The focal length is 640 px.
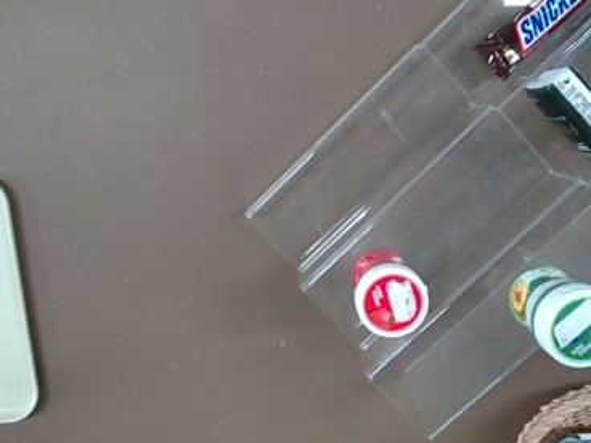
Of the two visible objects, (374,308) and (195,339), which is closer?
(374,308)

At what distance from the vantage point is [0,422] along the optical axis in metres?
0.67

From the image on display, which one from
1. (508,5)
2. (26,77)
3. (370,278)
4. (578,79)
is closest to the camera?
(370,278)

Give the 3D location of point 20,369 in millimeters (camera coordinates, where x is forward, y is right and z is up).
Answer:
(659, -280, -152)

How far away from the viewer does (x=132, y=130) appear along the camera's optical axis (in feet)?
2.03

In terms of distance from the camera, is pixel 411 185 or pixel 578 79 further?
pixel 411 185

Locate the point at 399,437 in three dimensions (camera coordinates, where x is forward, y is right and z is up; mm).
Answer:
(646, 107, -223)

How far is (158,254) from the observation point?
63.5cm

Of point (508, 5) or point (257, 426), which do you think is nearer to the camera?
point (508, 5)

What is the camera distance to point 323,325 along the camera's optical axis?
2.087 ft

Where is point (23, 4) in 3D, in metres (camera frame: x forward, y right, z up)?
(0.606, -0.250, 0.200)

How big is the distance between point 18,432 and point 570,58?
65.8 centimetres

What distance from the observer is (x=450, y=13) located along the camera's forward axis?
581 millimetres

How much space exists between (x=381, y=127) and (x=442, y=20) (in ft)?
0.36

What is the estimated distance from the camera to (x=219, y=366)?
0.65 metres

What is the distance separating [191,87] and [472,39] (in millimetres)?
264

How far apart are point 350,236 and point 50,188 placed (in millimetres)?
296

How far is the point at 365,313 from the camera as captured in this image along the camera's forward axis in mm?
426

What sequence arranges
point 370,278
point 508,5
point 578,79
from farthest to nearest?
point 508,5
point 578,79
point 370,278

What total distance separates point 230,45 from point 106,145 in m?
0.15

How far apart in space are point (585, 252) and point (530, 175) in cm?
8.8

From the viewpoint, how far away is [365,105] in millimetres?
596

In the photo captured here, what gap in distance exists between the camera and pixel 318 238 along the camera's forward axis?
620 millimetres
